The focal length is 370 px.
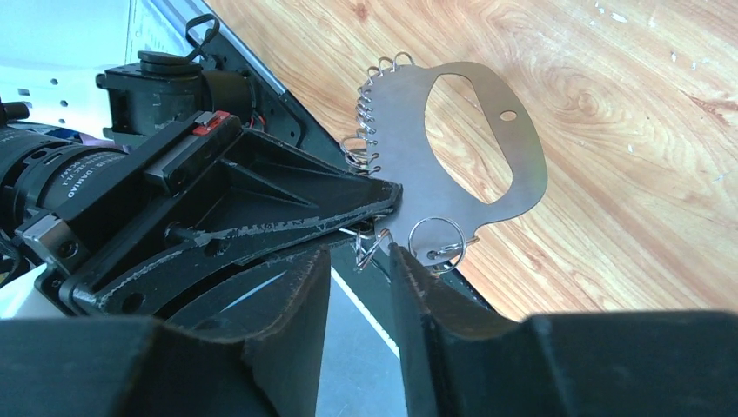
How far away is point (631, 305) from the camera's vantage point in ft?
0.835

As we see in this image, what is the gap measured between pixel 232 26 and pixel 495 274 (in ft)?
1.321

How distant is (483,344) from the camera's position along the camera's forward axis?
0.045 metres

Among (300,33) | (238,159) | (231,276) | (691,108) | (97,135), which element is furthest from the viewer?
(300,33)

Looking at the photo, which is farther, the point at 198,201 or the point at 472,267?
the point at 472,267

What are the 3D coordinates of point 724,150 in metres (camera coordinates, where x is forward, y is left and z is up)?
(0.207, -0.201, 0.031)

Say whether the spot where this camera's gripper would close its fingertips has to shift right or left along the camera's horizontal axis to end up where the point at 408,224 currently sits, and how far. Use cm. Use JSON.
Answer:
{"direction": "right", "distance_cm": 2.5}

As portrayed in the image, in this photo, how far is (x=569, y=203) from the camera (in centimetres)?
26.3

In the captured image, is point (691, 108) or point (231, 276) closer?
point (231, 276)

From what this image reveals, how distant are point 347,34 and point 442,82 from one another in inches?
4.27

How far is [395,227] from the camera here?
165 mm

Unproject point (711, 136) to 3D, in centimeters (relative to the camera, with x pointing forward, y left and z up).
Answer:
(20.8, -19.5, 3.9)

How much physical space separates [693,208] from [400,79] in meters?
0.192

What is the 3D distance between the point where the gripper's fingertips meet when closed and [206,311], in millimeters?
66

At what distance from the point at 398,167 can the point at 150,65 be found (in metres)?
0.271

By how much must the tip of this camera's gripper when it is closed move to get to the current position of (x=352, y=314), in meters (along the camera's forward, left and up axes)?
(0.282, 0.008, -0.107)

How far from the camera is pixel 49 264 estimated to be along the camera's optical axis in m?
0.124

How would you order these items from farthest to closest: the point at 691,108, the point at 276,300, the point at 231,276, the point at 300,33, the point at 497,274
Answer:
the point at 300,33
the point at 497,274
the point at 691,108
the point at 231,276
the point at 276,300

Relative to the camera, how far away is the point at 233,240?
0.145 meters

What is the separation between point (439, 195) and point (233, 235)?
90 mm

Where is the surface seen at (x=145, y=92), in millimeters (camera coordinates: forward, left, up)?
(326, 193, 100)

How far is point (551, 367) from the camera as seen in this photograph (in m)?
0.036

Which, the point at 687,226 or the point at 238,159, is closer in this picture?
the point at 238,159

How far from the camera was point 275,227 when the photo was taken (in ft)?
0.496

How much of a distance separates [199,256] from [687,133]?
267 millimetres

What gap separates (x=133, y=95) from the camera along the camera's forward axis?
1.066 feet

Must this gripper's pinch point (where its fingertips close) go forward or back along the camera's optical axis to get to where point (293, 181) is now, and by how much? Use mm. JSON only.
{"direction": "forward", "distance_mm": 28}
